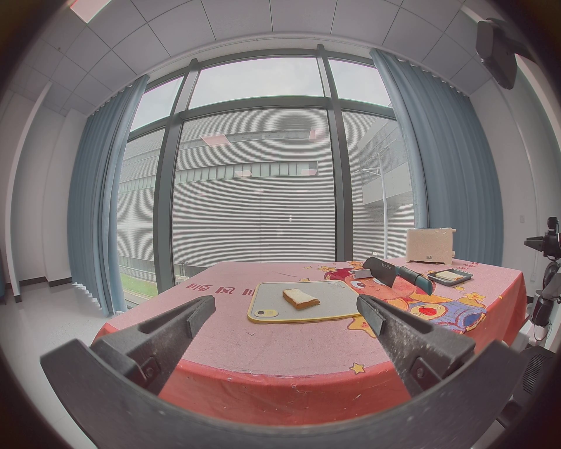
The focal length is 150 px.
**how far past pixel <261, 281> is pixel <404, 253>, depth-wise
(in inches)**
21.6

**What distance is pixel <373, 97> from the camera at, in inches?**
41.6

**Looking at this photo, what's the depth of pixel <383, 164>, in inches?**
41.0

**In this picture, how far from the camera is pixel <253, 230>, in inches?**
44.5

